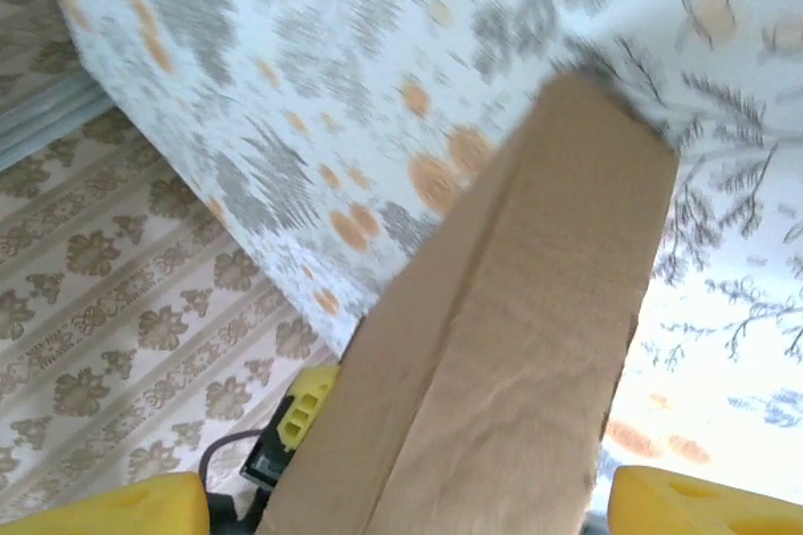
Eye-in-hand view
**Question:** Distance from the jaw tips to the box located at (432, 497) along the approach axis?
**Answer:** Approx. 1 centimeter

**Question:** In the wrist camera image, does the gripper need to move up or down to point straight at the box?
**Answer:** Down

